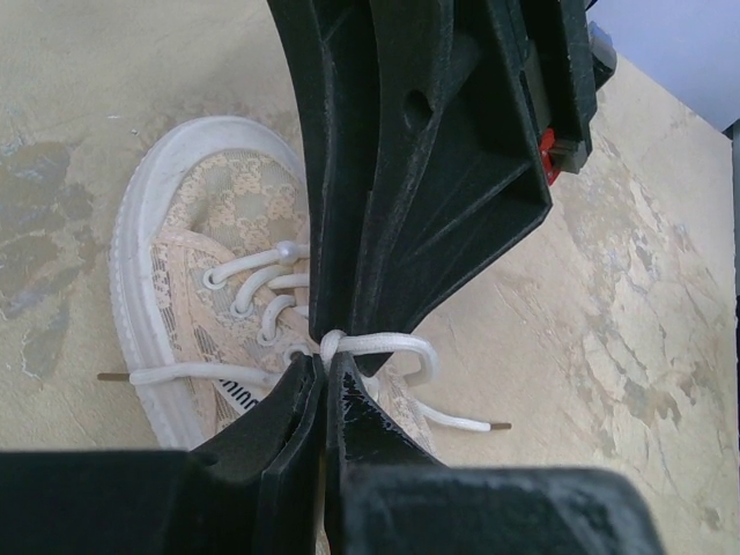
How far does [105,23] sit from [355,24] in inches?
8.86

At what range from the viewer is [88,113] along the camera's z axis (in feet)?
0.81

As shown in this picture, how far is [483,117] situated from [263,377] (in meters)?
0.10

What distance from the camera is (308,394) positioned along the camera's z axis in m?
0.11

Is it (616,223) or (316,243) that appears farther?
(616,223)

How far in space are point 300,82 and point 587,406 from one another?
0.831 ft

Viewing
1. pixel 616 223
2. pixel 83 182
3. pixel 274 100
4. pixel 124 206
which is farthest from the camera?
pixel 616 223

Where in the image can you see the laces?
(191, 372)

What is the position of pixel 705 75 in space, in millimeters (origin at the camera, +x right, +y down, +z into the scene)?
(367, -220, 552)

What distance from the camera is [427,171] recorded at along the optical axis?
0.14 meters

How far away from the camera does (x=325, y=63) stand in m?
0.13

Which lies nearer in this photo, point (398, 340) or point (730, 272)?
point (398, 340)

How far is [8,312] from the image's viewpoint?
19.1 centimetres

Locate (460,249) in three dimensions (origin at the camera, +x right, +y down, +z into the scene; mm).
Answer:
(29, -9, 159)

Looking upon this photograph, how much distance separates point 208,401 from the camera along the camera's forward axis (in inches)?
6.45

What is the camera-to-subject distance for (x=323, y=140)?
0.14m

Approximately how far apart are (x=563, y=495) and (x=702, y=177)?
1.874 ft

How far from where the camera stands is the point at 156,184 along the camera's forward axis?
18.9 centimetres
